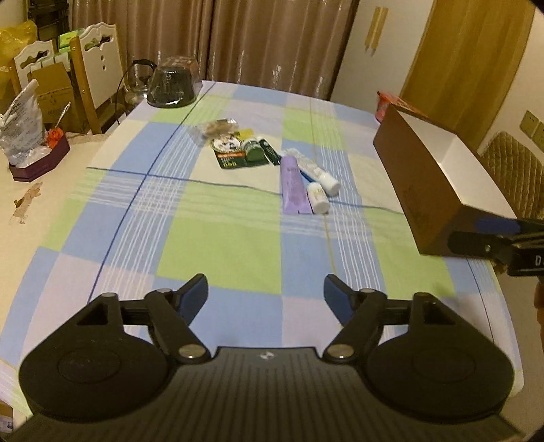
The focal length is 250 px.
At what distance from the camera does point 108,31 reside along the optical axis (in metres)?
0.76

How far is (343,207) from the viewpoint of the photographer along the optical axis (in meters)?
0.39

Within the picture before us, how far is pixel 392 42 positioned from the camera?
27.93 inches

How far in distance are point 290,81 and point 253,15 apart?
488mm

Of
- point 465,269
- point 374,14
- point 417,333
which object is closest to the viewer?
point 417,333

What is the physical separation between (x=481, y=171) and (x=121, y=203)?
71.5 centimetres

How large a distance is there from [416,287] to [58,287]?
0.46m

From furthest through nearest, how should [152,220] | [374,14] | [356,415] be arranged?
[374,14] → [152,220] → [356,415]

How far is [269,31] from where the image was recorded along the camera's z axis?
3.929 ft

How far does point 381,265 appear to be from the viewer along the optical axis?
323 mm

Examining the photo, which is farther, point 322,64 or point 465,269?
point 322,64

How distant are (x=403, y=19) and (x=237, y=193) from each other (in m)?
0.90

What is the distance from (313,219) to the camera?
361 millimetres

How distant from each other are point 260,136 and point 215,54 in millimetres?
1153

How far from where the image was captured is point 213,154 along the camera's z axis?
0.42 meters

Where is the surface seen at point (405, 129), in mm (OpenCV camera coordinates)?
(268, -171, 421)

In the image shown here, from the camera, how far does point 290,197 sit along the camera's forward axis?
1.217 ft

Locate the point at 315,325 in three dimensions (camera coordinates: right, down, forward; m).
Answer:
(0.052, 0.117, 0.253)

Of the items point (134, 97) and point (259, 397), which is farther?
point (134, 97)

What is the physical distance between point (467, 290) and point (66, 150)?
4.126 feet

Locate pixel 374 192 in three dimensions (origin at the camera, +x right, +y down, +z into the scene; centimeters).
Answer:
(19.5, -4.5, 43.3)

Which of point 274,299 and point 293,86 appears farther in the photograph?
point 293,86

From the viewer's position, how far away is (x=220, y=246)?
30.2 cm
